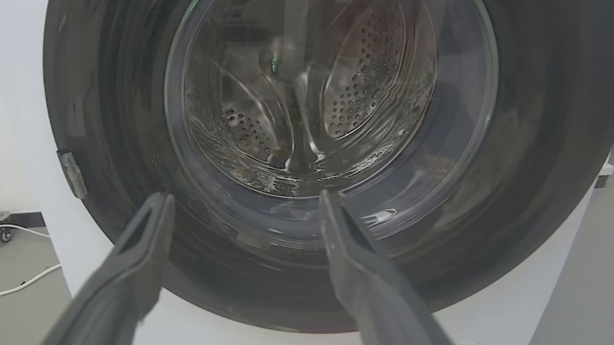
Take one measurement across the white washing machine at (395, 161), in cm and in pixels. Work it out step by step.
Physical size: about 54.5 cm
Endpoints: (25, 161), (602, 161)
Size in pixels = 602 - 25 = 577 px
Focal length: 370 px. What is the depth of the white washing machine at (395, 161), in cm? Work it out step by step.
Depth = focal length * physical size / size in pixels = 370 * 54.5 / 577 = 34.9 cm
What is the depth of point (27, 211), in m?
1.09
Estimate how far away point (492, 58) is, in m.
0.32
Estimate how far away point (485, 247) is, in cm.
37.0
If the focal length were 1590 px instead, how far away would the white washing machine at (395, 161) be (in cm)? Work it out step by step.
Depth = focal length * physical size / size in pixels = 1590 * 54.5 / 577 = 150.2 cm
